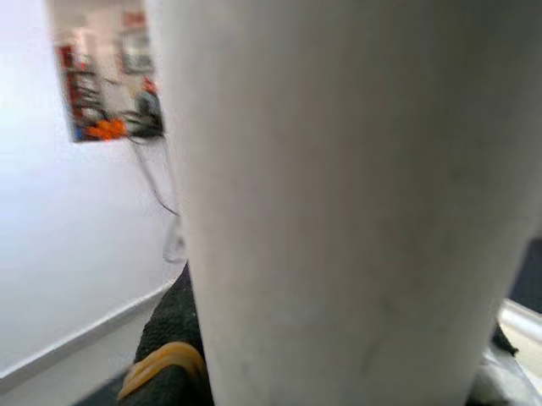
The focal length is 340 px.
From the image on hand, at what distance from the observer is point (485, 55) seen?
4.0cm

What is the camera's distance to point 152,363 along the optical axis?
0.061 m

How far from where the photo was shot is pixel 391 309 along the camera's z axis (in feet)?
0.171

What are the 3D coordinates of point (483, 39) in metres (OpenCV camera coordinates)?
(0.025, -0.019, 0.040)

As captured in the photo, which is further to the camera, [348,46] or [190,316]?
[190,316]

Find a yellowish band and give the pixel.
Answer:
[160, 364]

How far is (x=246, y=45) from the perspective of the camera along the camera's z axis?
44mm

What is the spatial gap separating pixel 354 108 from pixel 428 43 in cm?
1.1

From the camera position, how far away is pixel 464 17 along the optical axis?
0.039 metres

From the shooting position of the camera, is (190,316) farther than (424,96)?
Yes

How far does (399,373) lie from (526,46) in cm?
5.1

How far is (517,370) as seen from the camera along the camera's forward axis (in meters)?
0.062

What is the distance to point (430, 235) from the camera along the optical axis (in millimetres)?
48

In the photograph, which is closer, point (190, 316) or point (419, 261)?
point (419, 261)

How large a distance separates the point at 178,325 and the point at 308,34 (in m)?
0.059

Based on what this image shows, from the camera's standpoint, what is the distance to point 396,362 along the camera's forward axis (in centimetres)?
5.6

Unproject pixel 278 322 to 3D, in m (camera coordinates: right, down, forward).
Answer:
(0.001, 0.021, 0.056)
